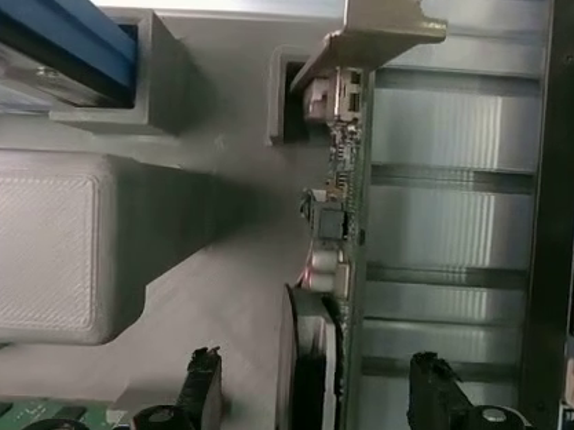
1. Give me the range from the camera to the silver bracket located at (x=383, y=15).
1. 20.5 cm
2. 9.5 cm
2
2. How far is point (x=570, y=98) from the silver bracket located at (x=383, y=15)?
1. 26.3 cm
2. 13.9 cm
2
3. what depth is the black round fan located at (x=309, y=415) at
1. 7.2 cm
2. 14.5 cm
2
